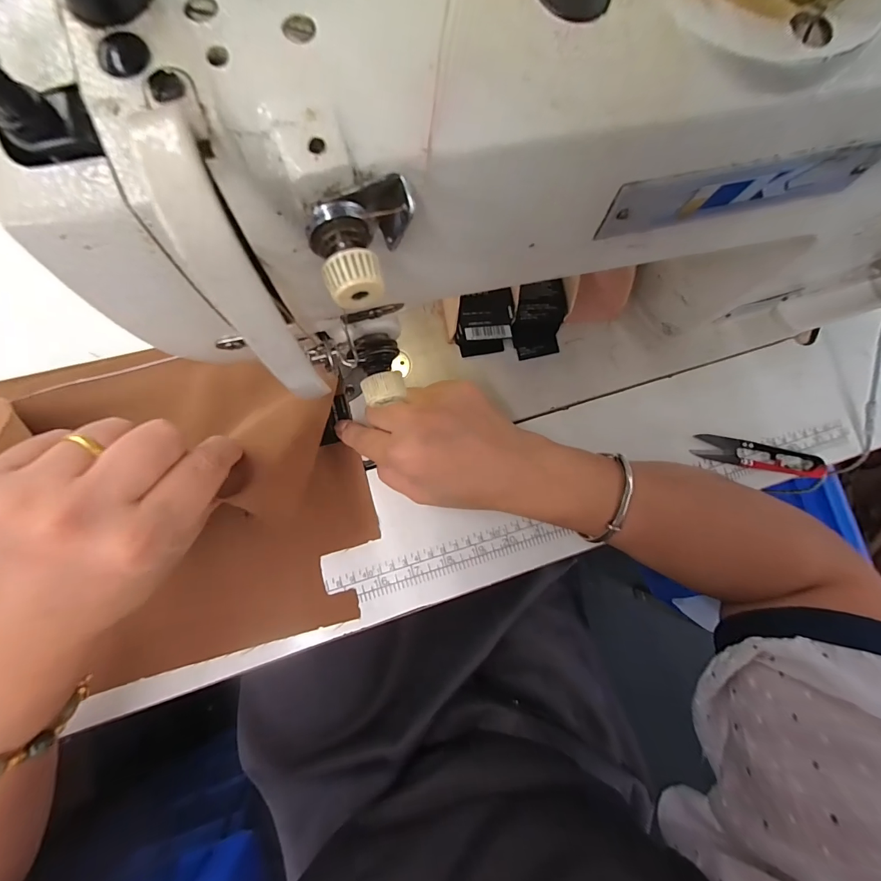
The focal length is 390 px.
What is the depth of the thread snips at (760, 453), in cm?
32.7
